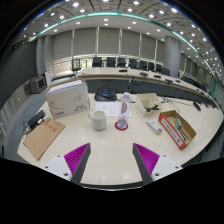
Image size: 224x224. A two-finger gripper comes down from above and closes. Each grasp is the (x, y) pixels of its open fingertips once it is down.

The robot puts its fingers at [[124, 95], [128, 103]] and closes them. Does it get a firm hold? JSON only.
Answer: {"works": true}

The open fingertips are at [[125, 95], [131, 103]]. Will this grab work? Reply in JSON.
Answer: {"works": true}

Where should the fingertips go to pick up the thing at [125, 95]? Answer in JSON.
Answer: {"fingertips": [[119, 97], [132, 102]]}

